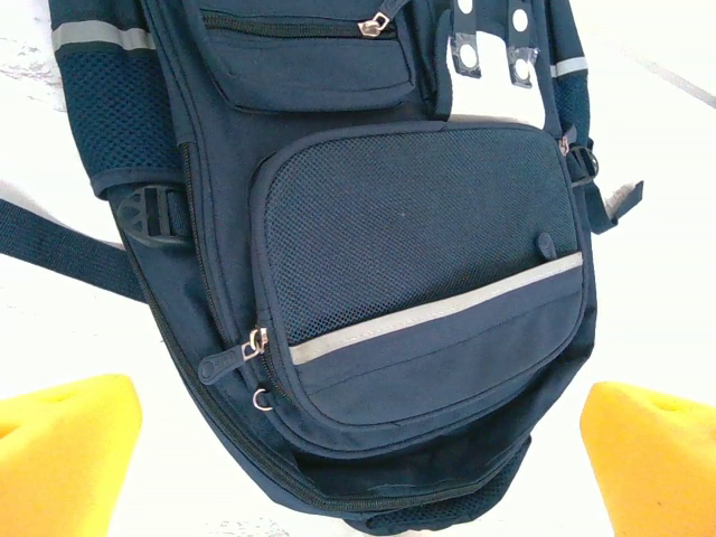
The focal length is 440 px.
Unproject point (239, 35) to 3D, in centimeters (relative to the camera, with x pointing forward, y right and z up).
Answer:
(20.4, -5.4, 10.9)

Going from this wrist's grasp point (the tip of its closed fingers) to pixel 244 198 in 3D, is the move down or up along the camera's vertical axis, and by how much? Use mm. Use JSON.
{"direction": "up", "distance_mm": 62}

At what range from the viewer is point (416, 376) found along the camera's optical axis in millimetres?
232

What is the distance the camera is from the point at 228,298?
0.20m

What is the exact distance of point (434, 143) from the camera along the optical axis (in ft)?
0.79

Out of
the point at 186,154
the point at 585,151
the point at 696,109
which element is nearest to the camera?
the point at 186,154

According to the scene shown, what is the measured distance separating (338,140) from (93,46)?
133 mm

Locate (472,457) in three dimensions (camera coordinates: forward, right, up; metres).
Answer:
(0.282, 0.076, -0.123)

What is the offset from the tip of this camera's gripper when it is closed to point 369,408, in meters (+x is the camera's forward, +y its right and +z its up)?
(0.126, 0.006, -0.042)

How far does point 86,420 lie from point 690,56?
70.7cm

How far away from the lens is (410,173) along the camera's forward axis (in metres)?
0.23

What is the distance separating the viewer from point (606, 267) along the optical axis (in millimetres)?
471

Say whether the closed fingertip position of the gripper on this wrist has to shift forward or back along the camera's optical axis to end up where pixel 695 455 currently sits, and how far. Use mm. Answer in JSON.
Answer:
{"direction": "back", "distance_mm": 30}

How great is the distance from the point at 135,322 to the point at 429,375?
0.561ft

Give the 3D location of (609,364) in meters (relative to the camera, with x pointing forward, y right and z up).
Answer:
(0.463, 0.272, -0.104)

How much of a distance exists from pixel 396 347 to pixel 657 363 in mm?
443

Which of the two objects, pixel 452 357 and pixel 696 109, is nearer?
pixel 452 357

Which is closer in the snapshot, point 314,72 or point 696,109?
point 314,72

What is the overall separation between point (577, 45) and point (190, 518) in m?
0.46

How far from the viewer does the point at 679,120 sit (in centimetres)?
56.5

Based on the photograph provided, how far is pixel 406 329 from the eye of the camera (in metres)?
0.23

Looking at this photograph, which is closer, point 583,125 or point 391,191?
point 391,191

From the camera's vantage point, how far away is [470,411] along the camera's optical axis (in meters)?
0.28

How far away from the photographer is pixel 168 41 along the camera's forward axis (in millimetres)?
201

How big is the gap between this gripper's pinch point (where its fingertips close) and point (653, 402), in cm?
5.7

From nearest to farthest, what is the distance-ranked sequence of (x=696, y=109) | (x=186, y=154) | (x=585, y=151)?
(x=186, y=154), (x=585, y=151), (x=696, y=109)

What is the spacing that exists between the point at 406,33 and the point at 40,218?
0.740ft
